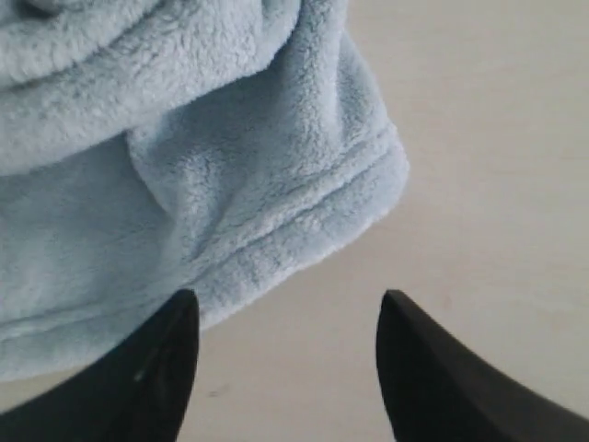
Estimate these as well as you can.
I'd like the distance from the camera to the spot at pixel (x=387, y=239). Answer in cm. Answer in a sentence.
The distance between the lens and the spot at pixel (x=387, y=239) is 18.4 centimeters.
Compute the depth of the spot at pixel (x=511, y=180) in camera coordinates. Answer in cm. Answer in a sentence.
The spot at pixel (x=511, y=180) appears at a camera distance of 18.1 centimeters.
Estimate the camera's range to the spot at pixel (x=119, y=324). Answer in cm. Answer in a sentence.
In this image, the depth of the spot at pixel (x=119, y=324) is roughly 17.4 centimeters.
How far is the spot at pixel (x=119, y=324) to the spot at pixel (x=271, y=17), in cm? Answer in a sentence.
A string stretched from the spot at pixel (x=119, y=324) to the spot at pixel (x=271, y=17) would measure 12.4 centimeters.
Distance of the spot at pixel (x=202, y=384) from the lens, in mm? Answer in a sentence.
Along the camera's viewing axis, the spot at pixel (x=202, y=384) is 189 millimeters out.
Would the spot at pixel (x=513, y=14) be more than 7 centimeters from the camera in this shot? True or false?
true
